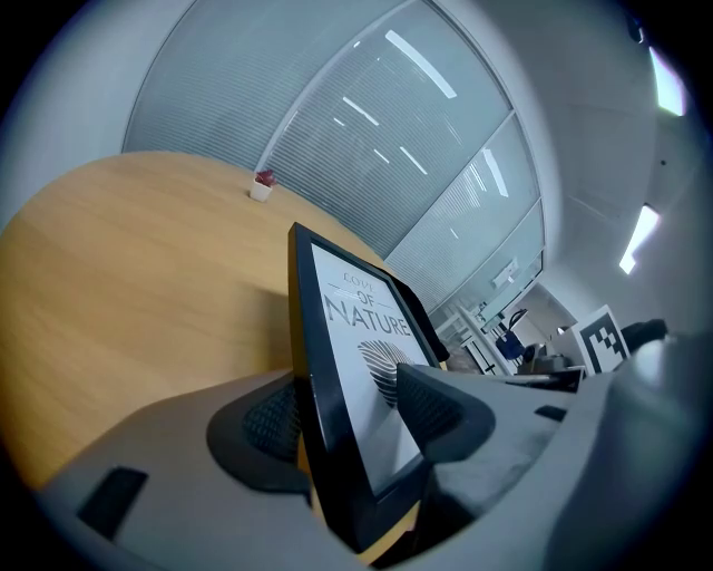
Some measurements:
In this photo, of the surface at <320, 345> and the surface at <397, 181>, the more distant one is the surface at <397, 181>.
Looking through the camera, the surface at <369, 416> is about 2.9 inches away.
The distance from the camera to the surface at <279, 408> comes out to 2.3 inches.
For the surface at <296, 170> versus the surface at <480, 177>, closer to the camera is the surface at <296, 170>.
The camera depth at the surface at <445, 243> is 57.3 inches.
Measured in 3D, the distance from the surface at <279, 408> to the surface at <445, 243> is 67.2 inches.
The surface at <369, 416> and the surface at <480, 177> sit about 69.9 inches from each other.
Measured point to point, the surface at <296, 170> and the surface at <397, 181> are 26.0 inches apart.
